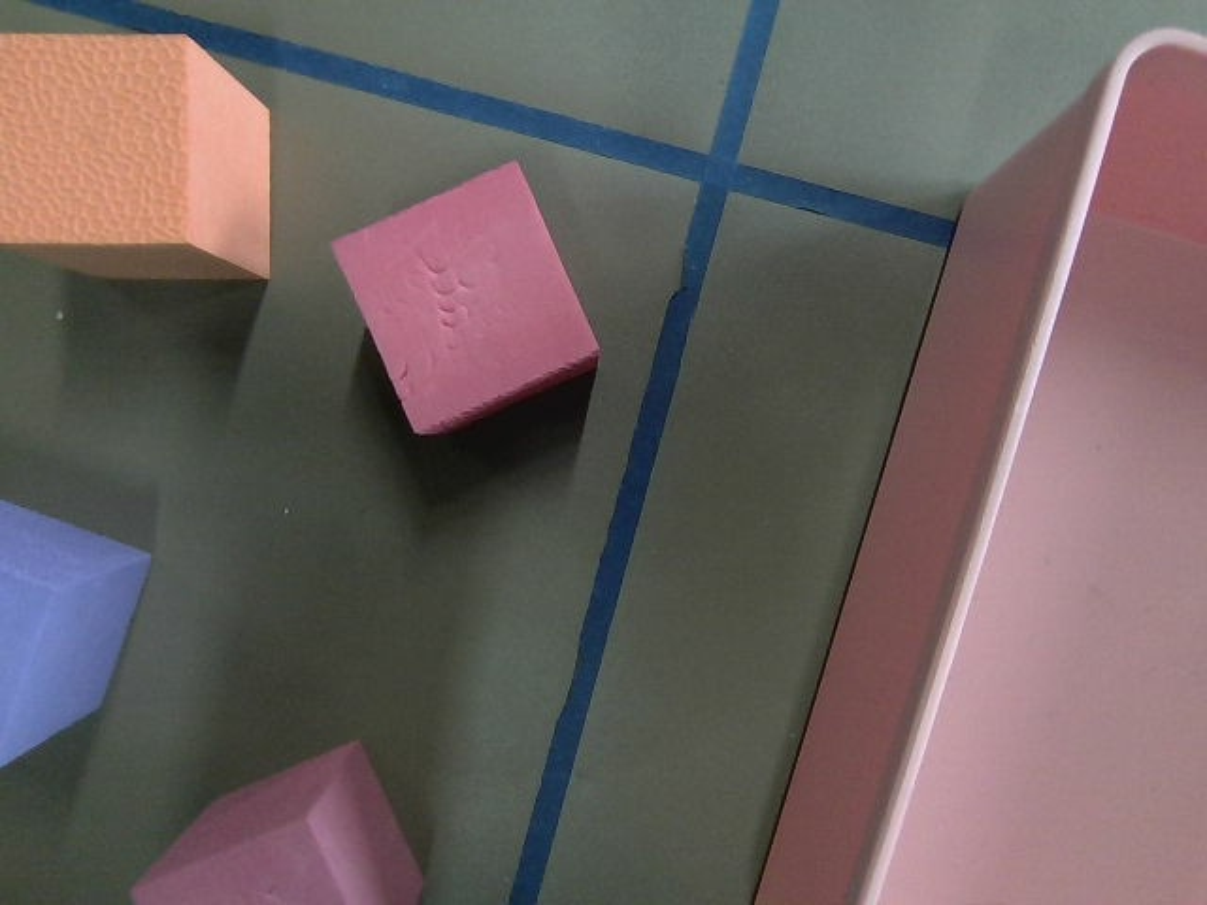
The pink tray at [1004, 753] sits 310 mm from the camera.
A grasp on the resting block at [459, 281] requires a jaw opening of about 57 mm.
